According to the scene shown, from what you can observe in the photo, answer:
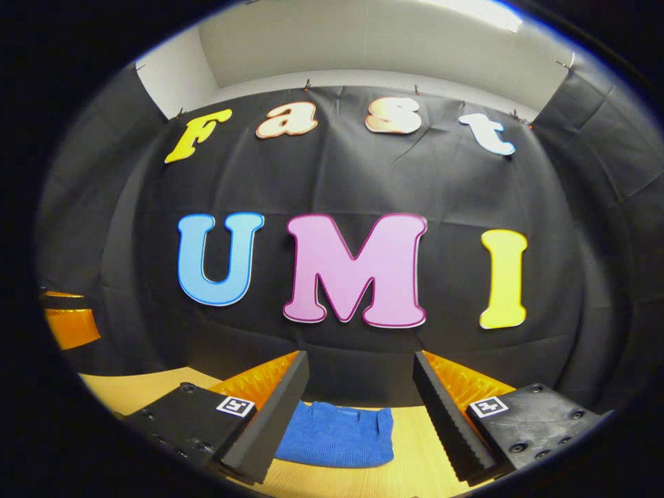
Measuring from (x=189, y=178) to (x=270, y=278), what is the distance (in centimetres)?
60.3

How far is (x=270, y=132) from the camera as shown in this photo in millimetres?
723

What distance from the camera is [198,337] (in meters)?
0.58

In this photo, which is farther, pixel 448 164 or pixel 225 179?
pixel 225 179

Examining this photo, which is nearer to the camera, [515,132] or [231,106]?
[515,132]

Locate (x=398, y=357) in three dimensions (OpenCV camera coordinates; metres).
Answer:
(0.157, 0.310, 0.474)

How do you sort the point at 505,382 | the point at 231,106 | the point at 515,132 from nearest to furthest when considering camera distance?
the point at 505,382
the point at 515,132
the point at 231,106

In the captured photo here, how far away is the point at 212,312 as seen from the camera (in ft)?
1.89

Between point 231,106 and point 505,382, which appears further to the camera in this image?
point 231,106

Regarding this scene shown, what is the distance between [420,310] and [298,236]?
0.38 metres

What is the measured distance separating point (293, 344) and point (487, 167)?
0.87m

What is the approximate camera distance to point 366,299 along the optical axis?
20.31 inches

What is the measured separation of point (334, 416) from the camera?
426mm

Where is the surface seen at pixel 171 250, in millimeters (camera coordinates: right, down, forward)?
(-587, 2, 647)

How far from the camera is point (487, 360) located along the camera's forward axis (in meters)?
0.42

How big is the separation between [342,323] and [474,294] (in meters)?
0.35

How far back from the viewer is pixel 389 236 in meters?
0.54

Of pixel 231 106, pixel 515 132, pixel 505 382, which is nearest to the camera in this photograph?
pixel 505 382

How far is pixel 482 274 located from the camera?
48.6 centimetres

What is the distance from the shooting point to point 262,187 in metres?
0.65

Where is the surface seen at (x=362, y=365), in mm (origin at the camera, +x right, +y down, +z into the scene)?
(67, 334, 485)

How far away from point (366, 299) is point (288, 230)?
29.3 centimetres

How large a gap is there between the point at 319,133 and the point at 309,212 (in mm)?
355
